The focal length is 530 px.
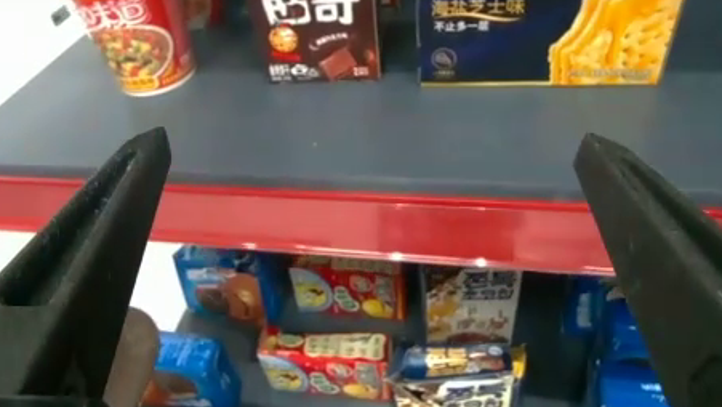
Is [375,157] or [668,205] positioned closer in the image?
[668,205]

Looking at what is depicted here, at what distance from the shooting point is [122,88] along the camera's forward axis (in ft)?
1.24

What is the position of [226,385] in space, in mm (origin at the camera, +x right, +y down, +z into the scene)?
(-154, 207, 596)

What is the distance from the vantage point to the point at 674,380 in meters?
0.09

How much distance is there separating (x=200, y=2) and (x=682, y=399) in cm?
45.2

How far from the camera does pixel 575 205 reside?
276 mm

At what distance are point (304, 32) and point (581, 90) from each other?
0.19m

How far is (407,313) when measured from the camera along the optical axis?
2.159 feet

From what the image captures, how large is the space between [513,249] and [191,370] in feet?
1.35

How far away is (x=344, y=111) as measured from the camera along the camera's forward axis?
1.112 ft

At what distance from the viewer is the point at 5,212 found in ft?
1.07

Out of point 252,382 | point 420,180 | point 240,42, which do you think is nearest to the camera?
point 420,180

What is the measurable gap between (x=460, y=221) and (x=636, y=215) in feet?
0.61

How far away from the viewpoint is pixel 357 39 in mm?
354

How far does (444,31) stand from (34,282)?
304 mm

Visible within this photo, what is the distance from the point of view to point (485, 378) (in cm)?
47.6

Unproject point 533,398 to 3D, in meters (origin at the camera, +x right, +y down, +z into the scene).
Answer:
(0.188, 0.212, 0.592)

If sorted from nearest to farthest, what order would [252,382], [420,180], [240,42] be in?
[420,180], [240,42], [252,382]

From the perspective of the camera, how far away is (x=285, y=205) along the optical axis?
30.1 cm

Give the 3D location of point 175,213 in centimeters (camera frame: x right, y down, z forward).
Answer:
(-11.3, 0.6, 31.1)

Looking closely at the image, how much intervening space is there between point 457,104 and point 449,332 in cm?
35.9

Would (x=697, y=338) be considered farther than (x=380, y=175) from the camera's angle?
No

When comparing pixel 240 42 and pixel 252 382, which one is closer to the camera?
pixel 240 42
